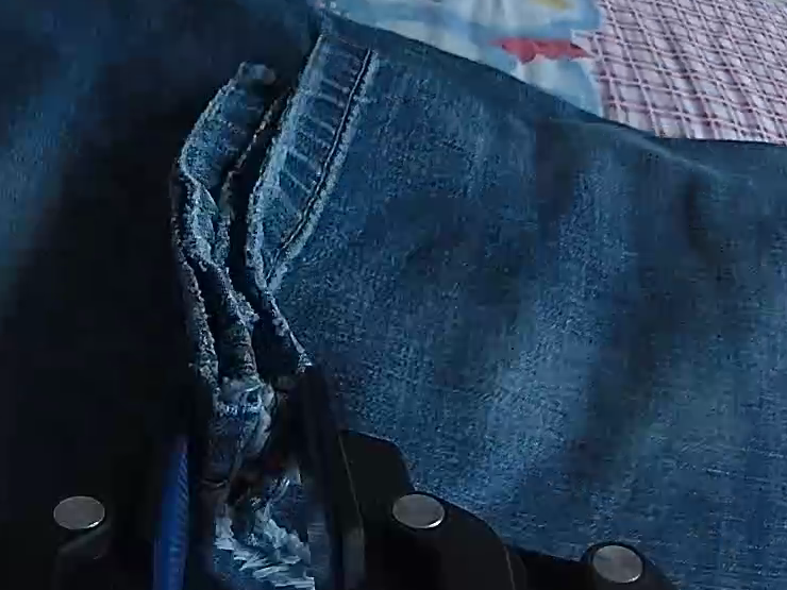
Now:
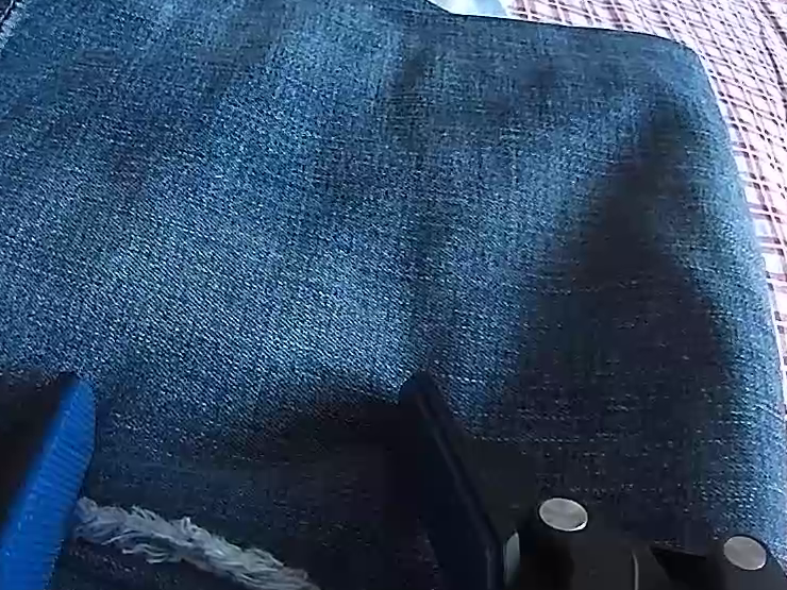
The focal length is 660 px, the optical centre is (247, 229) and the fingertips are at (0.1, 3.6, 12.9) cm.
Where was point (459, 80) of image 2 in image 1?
[610, 194]
